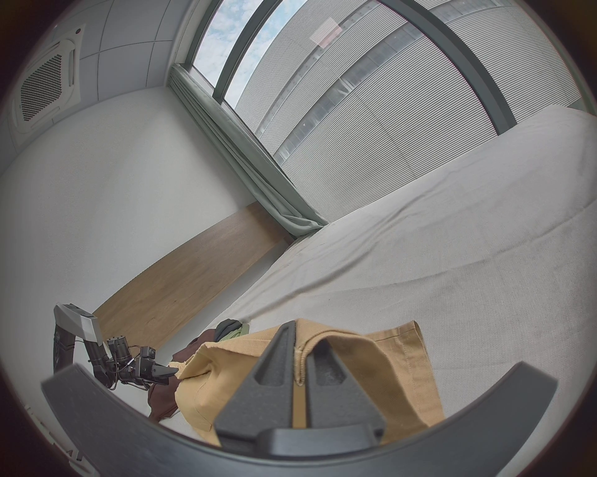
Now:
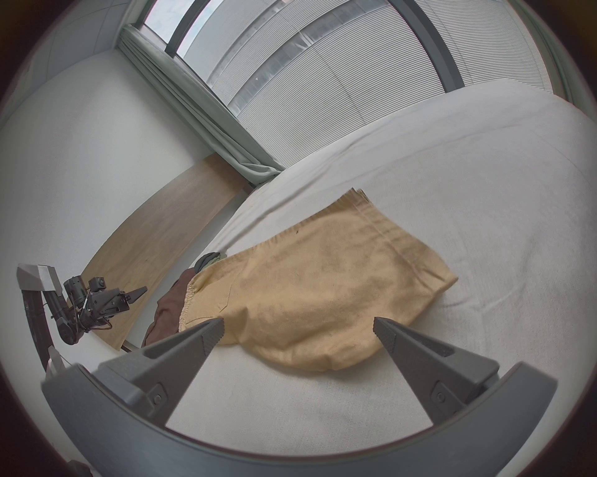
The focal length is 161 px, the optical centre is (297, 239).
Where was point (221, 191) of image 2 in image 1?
[261, 241]
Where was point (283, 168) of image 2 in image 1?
[325, 222]
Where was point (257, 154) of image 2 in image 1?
[299, 207]
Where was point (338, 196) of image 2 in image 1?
[383, 311]
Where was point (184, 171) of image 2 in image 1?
[226, 217]
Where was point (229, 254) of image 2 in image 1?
[251, 328]
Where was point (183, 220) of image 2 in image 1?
[218, 267]
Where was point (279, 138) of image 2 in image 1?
[322, 191]
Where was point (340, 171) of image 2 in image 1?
[389, 258]
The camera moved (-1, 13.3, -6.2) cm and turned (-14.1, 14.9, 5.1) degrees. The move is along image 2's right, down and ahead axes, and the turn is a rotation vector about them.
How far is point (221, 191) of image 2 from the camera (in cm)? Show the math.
Match in image 1: (261, 241)
Lens distortion: too large to triangulate
Estimated depth ≈ 113.8 cm
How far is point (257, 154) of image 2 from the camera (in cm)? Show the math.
Match in image 1: (299, 207)
Lens distortion: too large to triangulate
Estimated depth ≈ 110.7 cm
